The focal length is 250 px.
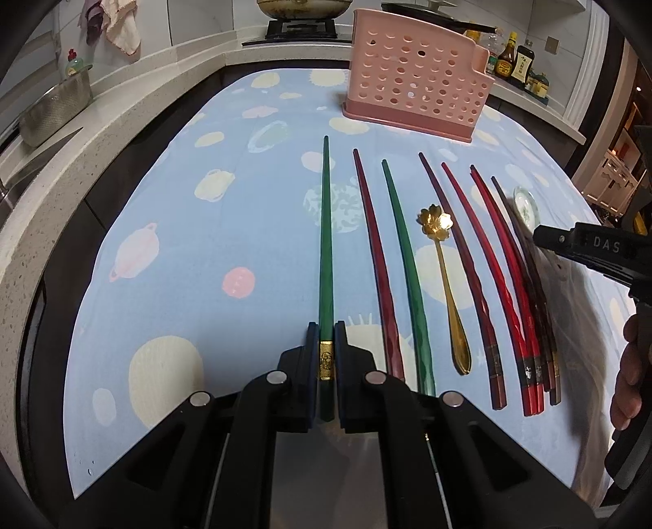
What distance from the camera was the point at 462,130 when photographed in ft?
0.870

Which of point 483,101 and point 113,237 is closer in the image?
point 113,237

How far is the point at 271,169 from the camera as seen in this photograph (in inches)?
7.64

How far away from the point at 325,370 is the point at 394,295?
0.189 feet

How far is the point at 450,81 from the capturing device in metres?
0.208

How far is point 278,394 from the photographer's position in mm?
68

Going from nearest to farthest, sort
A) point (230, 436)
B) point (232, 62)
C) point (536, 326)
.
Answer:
point (230, 436) < point (536, 326) < point (232, 62)

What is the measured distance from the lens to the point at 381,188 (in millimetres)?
191

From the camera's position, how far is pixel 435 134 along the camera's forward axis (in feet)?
0.893

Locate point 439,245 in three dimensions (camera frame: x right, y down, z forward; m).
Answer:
(0.080, -0.013, 0.163)

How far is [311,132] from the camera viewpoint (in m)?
0.236

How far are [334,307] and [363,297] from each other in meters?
0.017

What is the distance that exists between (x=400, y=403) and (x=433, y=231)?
0.433 ft

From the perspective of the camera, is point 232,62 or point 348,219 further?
point 232,62

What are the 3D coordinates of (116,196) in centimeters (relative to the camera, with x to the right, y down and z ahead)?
(-25.5, -8.3, 21.6)

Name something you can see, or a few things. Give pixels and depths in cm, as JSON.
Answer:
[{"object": "perforated pink plastic holder", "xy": [415, 97], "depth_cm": 23.6}]

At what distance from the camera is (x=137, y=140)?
8.88 inches

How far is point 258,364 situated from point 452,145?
310 mm
